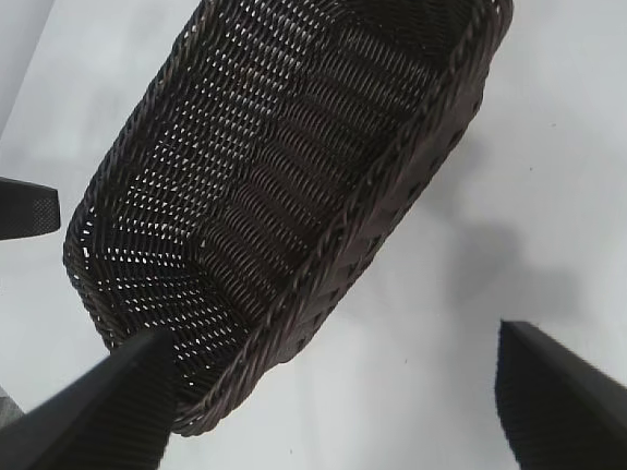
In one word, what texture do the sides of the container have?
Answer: Woven
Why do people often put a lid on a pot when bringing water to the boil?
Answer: The lid keeps heat in, so the water boils faster.
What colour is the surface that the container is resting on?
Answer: The surface is white or pale grey.
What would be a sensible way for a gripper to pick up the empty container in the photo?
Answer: Grip it by the rim
What's the depth of the basket at 300,181 in this frame?
Answer: It's about 34.7 cm away.
Depth to point 369,466, please.
Answer: I'd say 28.8 cm.
